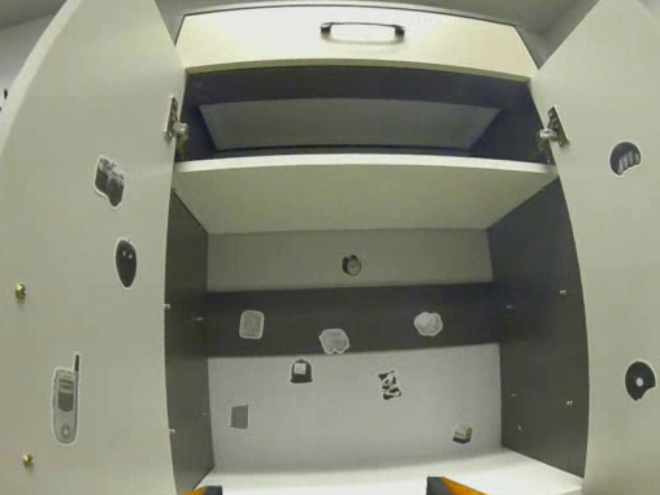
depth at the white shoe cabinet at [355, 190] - 55 centimeters.
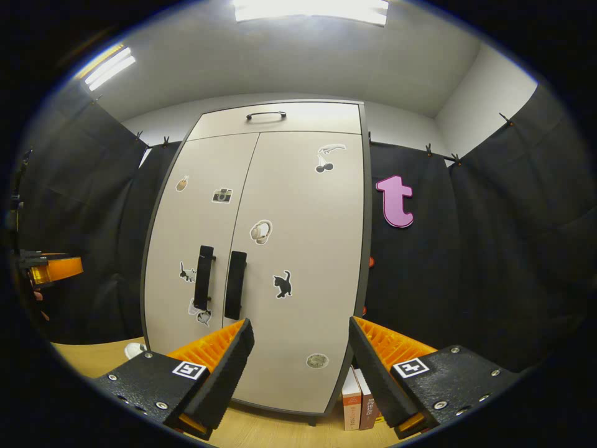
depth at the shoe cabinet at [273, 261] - 37 centimeters.
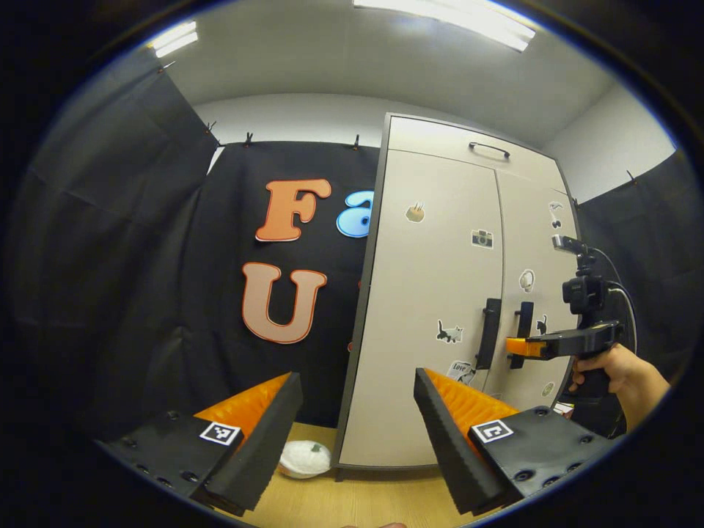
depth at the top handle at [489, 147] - 46 centimeters.
